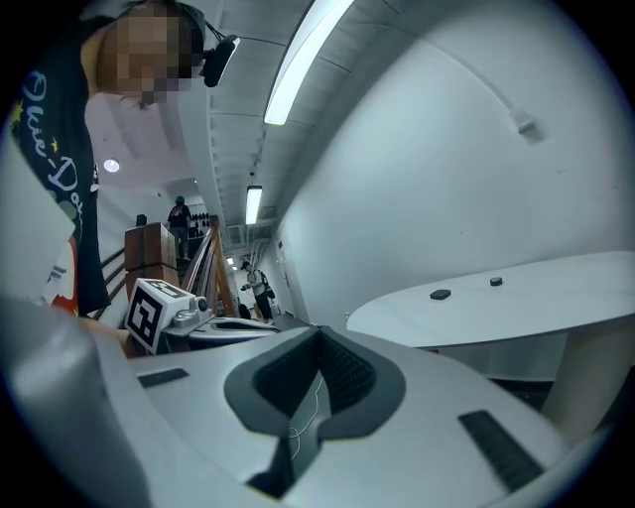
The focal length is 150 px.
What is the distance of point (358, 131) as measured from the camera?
97.6cm

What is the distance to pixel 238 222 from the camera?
3069 mm

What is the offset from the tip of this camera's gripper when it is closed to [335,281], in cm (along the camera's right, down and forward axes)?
(19.4, 29.2, 156.3)

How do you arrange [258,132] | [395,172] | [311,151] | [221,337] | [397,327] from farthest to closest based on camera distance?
1. [311,151]
2. [258,132]
3. [395,172]
4. [397,327]
5. [221,337]

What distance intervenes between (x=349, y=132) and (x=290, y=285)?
2994 millimetres

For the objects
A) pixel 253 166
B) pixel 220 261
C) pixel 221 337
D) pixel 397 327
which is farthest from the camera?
pixel 220 261

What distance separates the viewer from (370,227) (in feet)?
3.66

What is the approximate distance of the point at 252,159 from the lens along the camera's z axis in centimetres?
169.1

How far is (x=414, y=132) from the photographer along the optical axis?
641 mm

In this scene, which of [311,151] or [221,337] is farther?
[311,151]

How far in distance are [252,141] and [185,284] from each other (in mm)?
1656

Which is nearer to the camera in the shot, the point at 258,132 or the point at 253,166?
the point at 258,132

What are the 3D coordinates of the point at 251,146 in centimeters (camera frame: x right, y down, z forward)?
(-82.0, -126.7, 148.4)

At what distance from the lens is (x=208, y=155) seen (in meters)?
1.19

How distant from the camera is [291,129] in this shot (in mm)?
1421

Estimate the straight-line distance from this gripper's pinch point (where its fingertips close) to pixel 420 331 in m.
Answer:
0.42

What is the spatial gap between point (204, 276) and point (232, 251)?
344.8cm

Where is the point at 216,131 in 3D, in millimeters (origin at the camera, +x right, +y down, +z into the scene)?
(-1067, -1246, 1106)

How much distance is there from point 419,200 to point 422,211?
0.218 ft

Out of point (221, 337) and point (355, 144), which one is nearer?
point (221, 337)

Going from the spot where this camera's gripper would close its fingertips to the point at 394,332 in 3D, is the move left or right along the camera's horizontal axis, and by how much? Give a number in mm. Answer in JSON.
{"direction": "right", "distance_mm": 237}

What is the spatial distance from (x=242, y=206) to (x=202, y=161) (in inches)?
59.75

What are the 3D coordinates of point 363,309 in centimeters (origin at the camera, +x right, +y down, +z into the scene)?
(22.2, 29.2, 70.4)

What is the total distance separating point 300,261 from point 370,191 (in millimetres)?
1711

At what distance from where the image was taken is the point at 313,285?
2226 mm

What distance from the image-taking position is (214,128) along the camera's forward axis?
41.87 inches

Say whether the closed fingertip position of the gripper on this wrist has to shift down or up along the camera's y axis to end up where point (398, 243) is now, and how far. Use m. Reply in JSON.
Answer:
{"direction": "up", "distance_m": 0.104}
